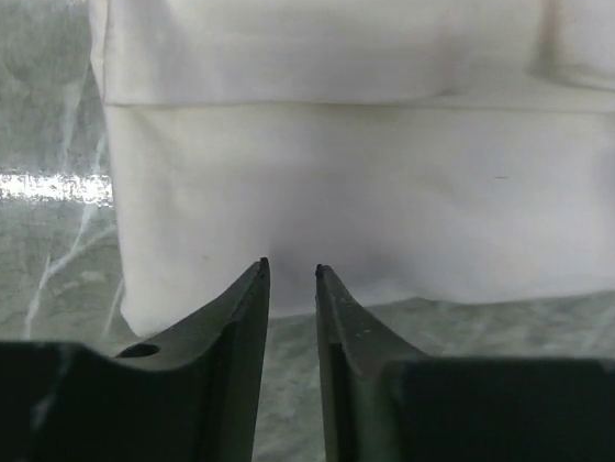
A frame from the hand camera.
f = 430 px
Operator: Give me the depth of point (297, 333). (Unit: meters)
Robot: around 0.21 m
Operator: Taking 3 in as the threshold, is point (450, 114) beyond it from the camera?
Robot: yes
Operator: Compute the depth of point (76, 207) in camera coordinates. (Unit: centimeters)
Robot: around 17 cm
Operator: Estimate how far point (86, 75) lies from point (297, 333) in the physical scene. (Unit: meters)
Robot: around 0.14 m
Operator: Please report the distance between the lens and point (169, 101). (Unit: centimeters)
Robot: around 14 cm
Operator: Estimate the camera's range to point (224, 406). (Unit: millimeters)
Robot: around 86 mm
